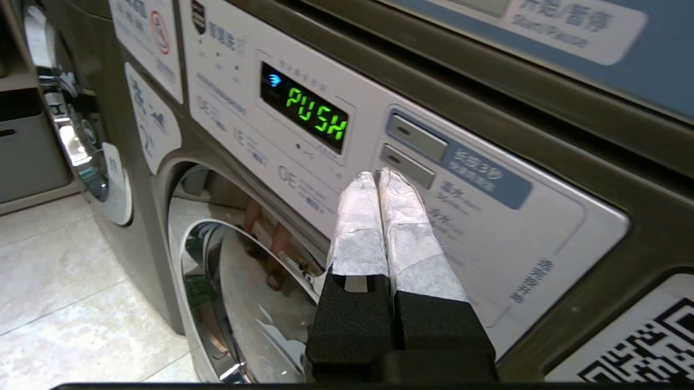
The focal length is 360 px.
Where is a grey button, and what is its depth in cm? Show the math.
Location: (425, 177)
Edges: (382, 150), (432, 181)
Span in the image = sqrt((432 - 382)^2 + (181 - 150)^2) = 59 px
True span ≈ 2.7 cm
Depth = focal length * true span / span in the image = 360 * 2.7 / 59 = 16.5 cm
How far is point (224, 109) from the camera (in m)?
0.254
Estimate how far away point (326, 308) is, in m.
0.080
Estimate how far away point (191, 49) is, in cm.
26.1
